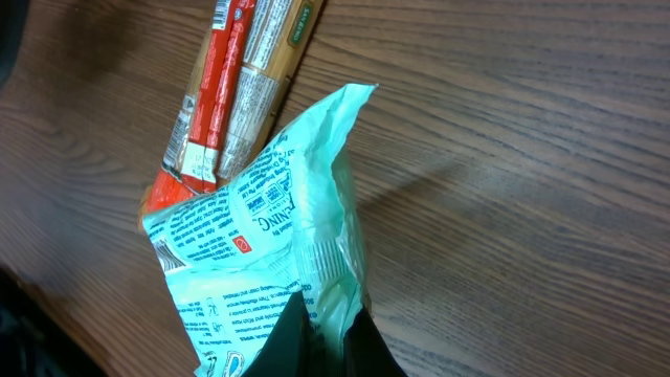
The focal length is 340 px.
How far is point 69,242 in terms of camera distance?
381 mm

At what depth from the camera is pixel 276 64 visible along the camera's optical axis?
0.794ft

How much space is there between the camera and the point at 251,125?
0.248m

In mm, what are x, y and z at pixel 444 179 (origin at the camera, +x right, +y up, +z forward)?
(70, 5, 212)

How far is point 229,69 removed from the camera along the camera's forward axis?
23.8 centimetres

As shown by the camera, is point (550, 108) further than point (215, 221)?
Yes

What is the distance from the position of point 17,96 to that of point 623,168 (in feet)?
2.096

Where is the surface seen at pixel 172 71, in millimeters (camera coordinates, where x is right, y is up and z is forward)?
(-153, 110, 322)

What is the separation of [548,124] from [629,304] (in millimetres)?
101

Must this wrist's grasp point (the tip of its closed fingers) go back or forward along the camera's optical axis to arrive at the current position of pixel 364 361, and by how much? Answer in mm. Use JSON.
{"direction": "back", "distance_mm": 36}

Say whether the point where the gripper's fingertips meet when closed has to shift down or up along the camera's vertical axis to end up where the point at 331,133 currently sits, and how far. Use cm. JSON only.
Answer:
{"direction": "up", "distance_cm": 4.9}

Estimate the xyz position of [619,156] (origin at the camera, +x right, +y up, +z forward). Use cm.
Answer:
(14.9, 1.6, 17.5)

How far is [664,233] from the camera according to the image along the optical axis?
0.166 metres

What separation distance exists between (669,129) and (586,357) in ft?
0.405

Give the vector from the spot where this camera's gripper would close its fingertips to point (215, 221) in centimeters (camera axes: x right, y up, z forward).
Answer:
(-3.7, 2.4, 1.3)

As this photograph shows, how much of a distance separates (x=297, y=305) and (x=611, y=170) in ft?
0.605

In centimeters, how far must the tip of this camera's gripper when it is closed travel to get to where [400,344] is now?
14.7

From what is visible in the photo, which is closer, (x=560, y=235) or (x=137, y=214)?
(x=560, y=235)

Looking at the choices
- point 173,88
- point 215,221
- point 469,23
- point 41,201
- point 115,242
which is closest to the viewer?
point 215,221

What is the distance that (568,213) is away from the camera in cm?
18.3

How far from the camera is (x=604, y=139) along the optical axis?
0.178 m

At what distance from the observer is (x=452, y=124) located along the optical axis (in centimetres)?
21.1

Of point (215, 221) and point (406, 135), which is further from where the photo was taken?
point (406, 135)

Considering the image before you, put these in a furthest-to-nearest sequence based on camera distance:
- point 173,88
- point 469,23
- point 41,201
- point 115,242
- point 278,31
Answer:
point 41,201 → point 115,242 → point 173,88 → point 278,31 → point 469,23

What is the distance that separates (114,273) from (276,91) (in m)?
0.260

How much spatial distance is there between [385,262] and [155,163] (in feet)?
0.791

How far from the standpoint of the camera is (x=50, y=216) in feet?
1.313
